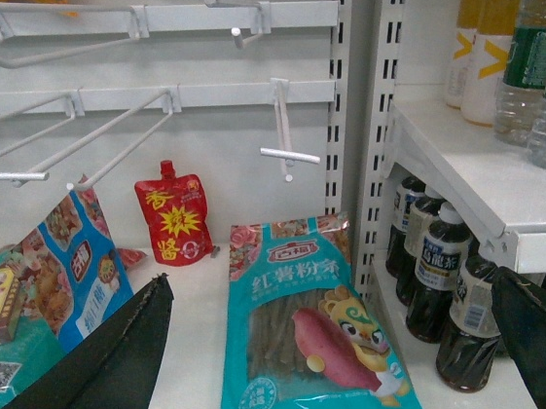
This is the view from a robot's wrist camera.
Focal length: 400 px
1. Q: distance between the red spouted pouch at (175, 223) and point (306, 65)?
30.5cm
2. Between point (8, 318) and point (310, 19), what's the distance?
46.0cm
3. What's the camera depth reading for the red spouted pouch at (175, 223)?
61.1cm
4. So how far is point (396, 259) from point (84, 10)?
56.6cm
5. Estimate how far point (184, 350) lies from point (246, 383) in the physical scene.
10.9cm
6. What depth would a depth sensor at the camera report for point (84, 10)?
46.4cm
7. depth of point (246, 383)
42.0cm
